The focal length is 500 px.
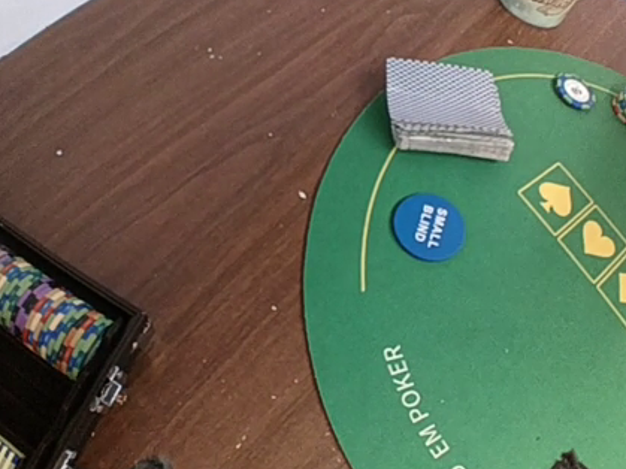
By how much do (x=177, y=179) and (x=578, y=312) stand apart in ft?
0.938

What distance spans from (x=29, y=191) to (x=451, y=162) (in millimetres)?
301

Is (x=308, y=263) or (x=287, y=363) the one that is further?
(x=308, y=263)

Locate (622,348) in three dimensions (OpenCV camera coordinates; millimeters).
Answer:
(213, 80, 297)

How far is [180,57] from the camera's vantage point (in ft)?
1.234

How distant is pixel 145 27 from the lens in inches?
15.32

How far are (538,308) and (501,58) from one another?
0.233 meters

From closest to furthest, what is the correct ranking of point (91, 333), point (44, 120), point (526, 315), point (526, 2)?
point (91, 333), point (526, 315), point (44, 120), point (526, 2)

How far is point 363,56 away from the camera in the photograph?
39.4cm

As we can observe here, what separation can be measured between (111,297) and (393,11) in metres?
0.345

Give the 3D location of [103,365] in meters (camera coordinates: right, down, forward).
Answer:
(-0.108, 0.066, 0.238)

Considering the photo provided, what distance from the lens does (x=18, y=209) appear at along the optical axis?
0.305m

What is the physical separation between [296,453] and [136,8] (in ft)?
1.247

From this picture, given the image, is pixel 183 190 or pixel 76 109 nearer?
pixel 183 190

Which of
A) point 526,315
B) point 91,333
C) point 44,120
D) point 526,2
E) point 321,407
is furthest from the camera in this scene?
point 526,2

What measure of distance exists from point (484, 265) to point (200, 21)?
0.301m

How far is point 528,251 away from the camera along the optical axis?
0.323 metres

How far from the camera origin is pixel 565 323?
11.88 inches

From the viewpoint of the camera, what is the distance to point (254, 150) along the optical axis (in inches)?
13.48

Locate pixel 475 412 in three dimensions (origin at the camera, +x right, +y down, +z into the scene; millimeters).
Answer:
(95, 106, 272)

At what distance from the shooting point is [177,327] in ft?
0.930

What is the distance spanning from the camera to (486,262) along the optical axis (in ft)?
1.041

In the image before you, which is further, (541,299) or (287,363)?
(541,299)
